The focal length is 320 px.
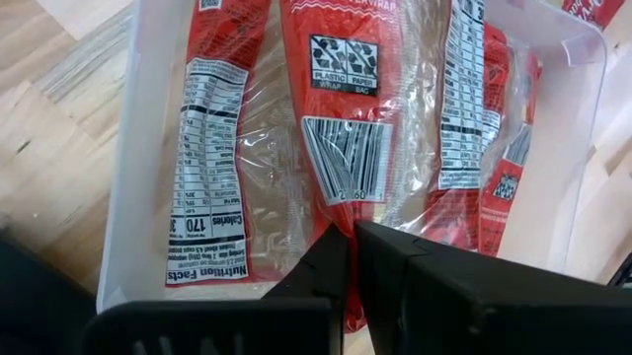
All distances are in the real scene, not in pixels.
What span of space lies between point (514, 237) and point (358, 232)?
19.7 cm

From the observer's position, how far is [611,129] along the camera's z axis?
0.840 feet

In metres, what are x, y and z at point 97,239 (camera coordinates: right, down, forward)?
(-0.099, 0.026, 0.142)

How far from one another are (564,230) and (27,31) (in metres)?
0.345

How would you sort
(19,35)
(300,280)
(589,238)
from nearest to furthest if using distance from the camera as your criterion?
1. (300,280)
2. (19,35)
3. (589,238)

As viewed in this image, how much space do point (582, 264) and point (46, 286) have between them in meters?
0.367

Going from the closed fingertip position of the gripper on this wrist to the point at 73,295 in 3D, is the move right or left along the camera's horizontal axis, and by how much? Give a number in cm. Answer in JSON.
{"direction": "left", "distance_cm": 11.6}

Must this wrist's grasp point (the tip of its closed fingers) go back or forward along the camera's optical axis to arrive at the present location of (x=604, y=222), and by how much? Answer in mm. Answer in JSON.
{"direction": "forward", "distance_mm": 164}

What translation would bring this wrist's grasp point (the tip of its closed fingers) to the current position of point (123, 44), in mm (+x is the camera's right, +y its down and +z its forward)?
(-94, -78, 27)

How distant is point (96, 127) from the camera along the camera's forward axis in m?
0.137

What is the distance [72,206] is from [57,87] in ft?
0.166

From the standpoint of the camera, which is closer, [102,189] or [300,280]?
[300,280]

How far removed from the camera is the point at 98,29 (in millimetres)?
133

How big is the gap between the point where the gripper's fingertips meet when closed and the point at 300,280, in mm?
47

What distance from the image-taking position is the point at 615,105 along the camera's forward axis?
0.828 feet

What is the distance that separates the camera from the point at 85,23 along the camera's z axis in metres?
0.131

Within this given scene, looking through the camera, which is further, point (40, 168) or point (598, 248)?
point (598, 248)

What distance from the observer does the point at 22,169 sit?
5.11 inches

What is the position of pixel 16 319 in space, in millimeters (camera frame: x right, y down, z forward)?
(-124, 57, 130)

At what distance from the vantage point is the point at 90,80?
0.441ft

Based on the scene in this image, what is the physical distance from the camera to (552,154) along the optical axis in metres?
0.232

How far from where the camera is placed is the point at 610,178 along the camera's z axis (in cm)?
26.6

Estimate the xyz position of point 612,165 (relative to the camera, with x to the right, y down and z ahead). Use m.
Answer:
(0.246, -0.013, 0.264)

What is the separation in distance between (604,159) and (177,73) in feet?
1.057

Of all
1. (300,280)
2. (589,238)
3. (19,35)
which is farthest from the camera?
(589,238)

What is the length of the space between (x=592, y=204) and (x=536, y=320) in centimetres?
30.5
